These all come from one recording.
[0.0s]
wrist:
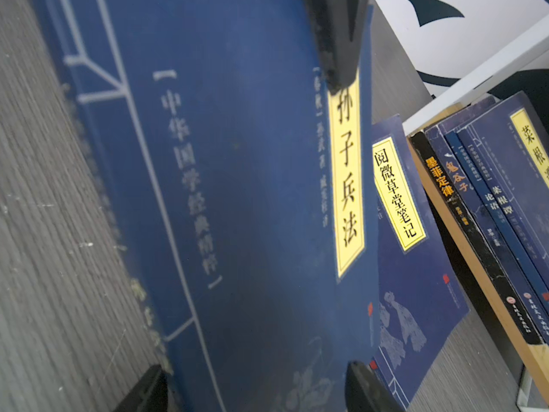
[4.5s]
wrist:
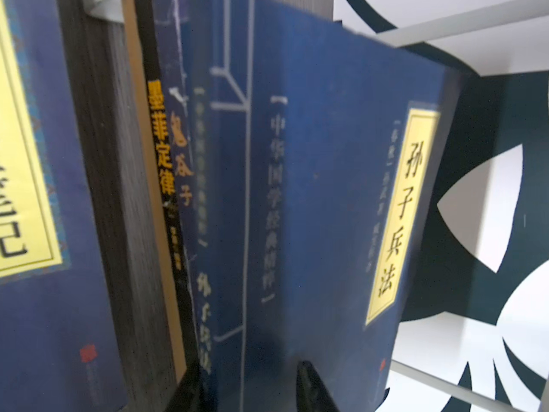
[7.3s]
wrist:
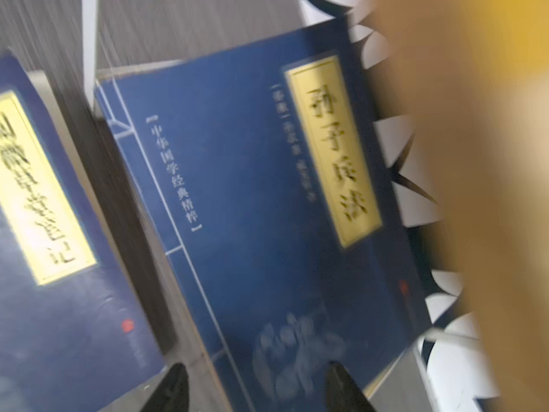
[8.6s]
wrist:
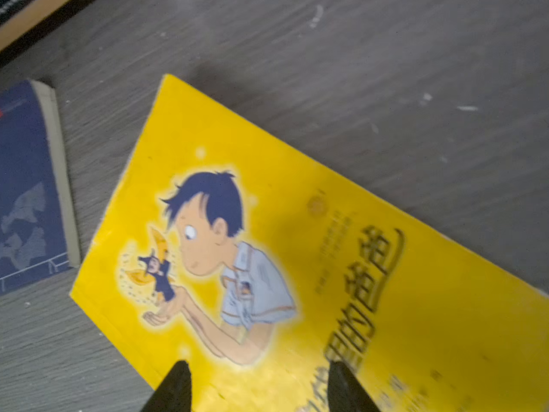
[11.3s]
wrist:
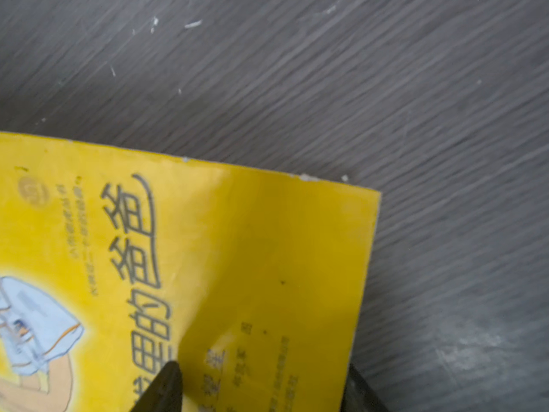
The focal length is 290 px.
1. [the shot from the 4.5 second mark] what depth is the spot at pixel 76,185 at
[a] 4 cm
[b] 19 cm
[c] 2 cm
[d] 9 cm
d
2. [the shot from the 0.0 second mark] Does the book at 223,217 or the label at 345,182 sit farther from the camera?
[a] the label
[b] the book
a
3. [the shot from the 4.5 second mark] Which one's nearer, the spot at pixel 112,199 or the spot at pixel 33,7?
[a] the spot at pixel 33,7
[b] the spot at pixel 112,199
a
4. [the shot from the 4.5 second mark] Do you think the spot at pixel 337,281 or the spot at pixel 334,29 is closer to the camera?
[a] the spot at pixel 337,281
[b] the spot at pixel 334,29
b
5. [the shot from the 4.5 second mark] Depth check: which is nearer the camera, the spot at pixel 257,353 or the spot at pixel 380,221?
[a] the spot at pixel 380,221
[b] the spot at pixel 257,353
b
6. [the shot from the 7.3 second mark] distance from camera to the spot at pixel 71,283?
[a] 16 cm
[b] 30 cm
a
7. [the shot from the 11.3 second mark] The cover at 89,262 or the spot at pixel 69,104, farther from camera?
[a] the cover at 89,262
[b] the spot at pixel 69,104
b
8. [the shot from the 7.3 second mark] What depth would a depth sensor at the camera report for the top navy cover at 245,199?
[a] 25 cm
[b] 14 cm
b
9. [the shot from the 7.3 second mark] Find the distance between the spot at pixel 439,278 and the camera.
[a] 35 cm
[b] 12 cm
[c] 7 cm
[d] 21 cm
a
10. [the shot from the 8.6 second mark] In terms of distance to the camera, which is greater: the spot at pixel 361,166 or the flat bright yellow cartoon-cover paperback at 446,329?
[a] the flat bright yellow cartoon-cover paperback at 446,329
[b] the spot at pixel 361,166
b
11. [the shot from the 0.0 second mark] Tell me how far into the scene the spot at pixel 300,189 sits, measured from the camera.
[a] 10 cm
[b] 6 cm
a
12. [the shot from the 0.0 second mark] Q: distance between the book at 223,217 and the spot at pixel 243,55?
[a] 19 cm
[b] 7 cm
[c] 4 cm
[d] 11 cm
c
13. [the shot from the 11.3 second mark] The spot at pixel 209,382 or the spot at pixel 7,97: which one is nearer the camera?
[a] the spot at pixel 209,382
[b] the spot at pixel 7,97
a
